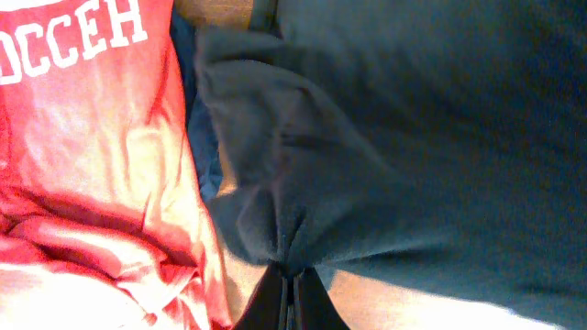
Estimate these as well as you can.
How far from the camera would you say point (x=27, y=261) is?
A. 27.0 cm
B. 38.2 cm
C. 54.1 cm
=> A
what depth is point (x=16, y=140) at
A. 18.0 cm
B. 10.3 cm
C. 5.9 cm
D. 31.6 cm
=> D
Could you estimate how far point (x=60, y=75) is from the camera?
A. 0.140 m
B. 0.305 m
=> B
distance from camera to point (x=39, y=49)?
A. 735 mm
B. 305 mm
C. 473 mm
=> B
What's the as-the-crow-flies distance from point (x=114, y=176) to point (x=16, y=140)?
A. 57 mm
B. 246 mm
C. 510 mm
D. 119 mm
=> D
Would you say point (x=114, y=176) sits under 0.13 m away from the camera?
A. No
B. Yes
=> A
